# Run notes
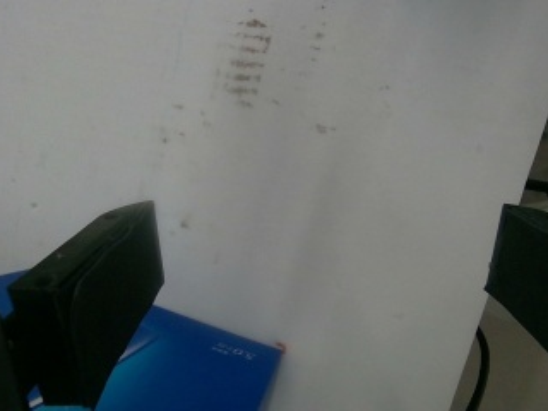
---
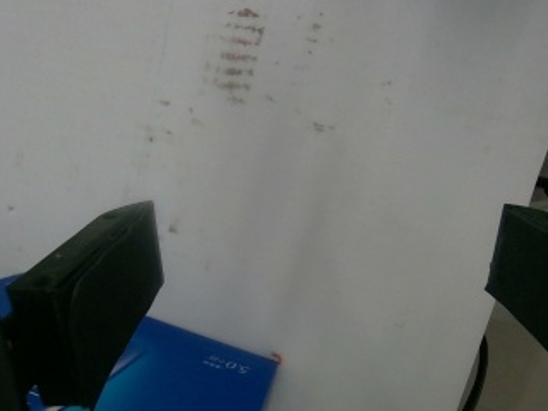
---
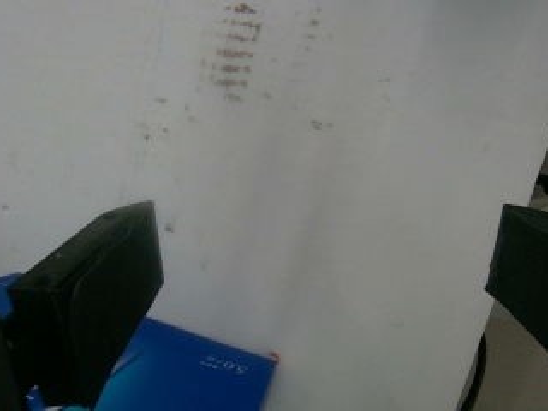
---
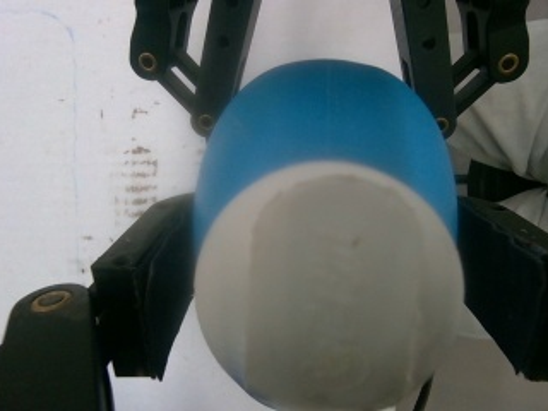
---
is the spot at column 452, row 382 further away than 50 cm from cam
Yes.
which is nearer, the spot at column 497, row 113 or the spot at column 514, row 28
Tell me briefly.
Closer: the spot at column 514, row 28
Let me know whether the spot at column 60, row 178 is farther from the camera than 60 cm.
No.
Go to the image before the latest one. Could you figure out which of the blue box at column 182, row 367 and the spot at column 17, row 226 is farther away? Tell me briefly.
The spot at column 17, row 226.
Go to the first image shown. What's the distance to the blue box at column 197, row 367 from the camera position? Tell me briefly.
27.2 cm from the camera.
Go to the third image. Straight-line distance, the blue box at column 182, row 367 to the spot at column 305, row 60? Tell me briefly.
Just about 24.1 cm.
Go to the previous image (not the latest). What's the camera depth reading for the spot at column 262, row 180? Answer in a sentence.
I'd say 29.0 cm.
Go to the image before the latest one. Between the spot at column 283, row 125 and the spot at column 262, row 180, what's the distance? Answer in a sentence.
The distance is about 4.5 cm.
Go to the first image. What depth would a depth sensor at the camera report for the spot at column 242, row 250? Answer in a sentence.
It's 32.1 cm away.
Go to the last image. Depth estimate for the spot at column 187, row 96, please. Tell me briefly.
Close to 11.7 cm.
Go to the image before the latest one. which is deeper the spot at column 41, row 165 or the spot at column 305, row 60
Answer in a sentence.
The spot at column 41, row 165 is deeper.
